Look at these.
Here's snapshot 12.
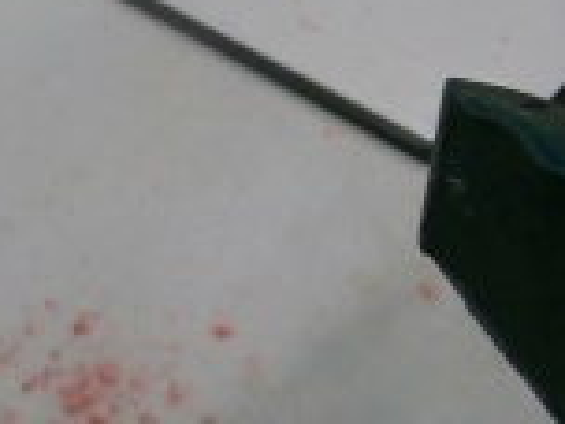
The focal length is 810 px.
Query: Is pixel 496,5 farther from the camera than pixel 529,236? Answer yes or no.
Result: yes
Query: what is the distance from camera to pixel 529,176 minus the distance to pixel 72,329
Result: -0.08 m
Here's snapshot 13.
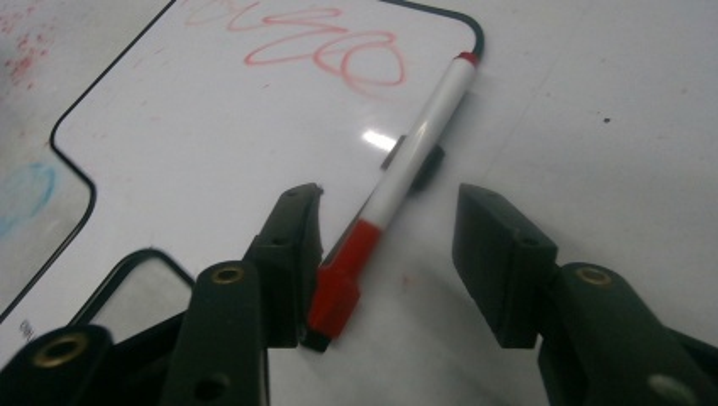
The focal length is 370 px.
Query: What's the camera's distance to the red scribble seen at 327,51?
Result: 0.18 m
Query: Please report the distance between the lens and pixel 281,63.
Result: 0.19 m
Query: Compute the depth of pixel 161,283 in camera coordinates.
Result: 0.15 m
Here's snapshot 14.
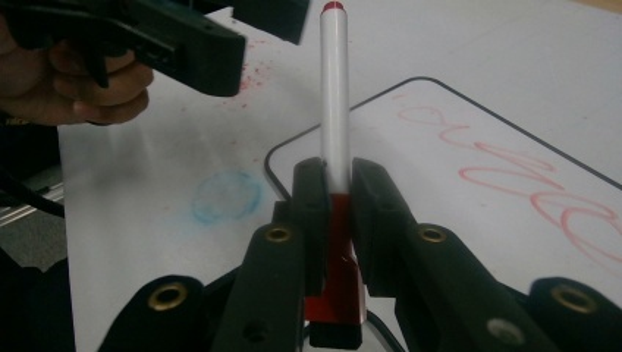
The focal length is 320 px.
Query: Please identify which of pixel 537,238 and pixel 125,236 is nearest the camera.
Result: pixel 537,238
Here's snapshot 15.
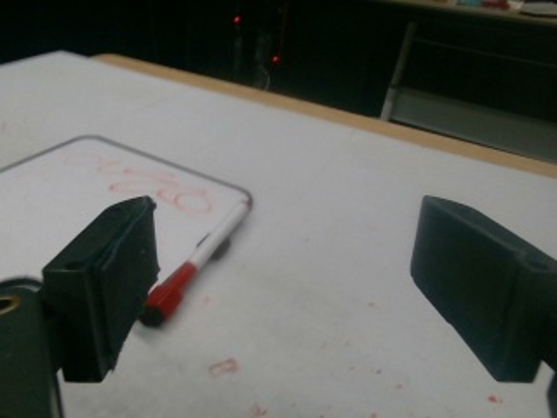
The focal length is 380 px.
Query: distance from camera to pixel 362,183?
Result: 0.36 m
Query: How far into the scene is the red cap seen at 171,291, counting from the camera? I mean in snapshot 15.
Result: 0.21 m
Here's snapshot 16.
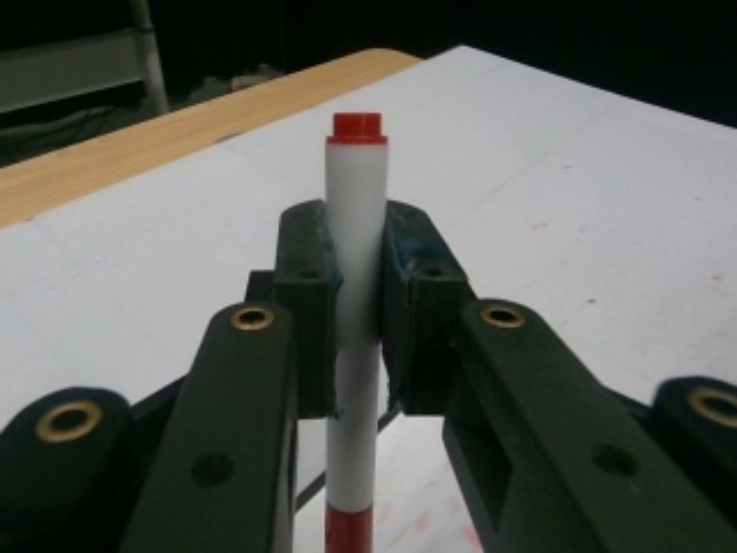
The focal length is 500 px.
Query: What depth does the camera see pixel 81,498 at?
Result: 0.05 m
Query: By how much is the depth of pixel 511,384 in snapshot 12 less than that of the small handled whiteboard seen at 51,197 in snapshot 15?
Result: 0.11 m
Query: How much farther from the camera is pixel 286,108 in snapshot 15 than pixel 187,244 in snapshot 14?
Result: 0.35 m
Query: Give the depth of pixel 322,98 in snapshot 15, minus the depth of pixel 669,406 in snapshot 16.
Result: 1.78 m
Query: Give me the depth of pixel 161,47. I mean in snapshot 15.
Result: 1.74 m
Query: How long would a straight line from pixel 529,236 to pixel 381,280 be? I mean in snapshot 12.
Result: 0.09 m
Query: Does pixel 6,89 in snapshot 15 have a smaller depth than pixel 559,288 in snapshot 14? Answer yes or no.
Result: no
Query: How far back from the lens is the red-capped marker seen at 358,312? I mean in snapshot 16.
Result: 0.11 m
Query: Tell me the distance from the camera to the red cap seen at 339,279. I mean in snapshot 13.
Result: 0.12 m
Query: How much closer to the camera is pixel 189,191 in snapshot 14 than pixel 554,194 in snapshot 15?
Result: 0.15 m
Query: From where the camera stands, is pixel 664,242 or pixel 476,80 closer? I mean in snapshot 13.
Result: pixel 664,242
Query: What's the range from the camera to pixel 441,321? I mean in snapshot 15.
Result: 0.23 m
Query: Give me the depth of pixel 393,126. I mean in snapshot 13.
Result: 0.15 m
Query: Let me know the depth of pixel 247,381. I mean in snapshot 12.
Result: 0.17 m
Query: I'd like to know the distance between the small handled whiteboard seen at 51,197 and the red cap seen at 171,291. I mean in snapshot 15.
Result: 0.15 m
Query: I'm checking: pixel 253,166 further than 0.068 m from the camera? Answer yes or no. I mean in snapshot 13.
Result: yes
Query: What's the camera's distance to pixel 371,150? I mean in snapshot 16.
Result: 0.10 m
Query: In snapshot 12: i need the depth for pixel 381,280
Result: 0.19 m
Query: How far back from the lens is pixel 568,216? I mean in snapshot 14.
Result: 0.17 m
